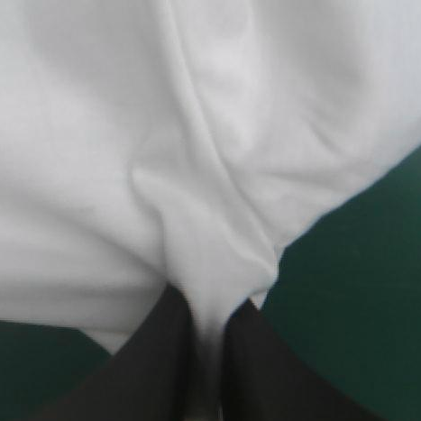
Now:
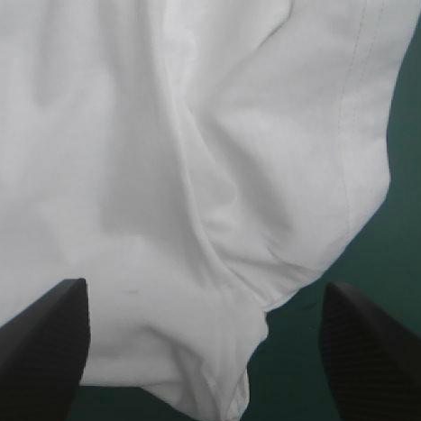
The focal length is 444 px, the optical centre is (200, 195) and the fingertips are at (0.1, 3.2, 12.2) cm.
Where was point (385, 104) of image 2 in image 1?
out of view
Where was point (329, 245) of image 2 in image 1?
out of view
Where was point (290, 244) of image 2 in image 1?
[355, 116]
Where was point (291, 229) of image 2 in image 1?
[363, 83]
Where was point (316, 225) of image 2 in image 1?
[411, 75]
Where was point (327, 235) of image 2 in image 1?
out of view
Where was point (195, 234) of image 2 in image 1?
[178, 98]
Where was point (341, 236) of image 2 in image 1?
out of view
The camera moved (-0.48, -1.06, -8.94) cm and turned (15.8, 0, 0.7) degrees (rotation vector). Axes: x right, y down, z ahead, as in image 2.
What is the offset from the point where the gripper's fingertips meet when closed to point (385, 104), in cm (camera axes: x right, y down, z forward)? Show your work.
Match in image 1: out of view, so can't triangulate
Depth by eye ≈ 19.6 cm
Right of the camera = (x − centre x) × depth / focal length = (385 − 200) × 19.6 / 444 = 8.2 cm
Down from the camera = (y − centre y) × depth / focal length = (104 − 195) × 19.6 / 444 = -4.0 cm
From the fingertips = (right, down, depth) − fingertips = (8.2, -4.0, 19.6) − (0.1, 3.2, 12.2) = (8.1, -7.2, 7.4) cm
If I closed now, would that point be between the fingertips? no
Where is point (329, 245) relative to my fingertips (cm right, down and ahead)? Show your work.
Match in image 1: out of view, so can't triangulate
Depth by eye ≈ 19.8 cm
Right of the camera = (x − centre x) × depth / focal length = (329 − 200) × 19.8 / 444 = 5.8 cm
Down from the camera = (y − centre y) × depth / focal length = (245 − 195) × 19.8 / 444 = 2.2 cm
From the fingertips = (right, down, depth) − fingertips = (5.8, 2.2, 19.8) − (0.1, 3.2, 12.2) = (5.7, -1.0, 7.6) cm
If I closed now, would that point be between the fingertips? no
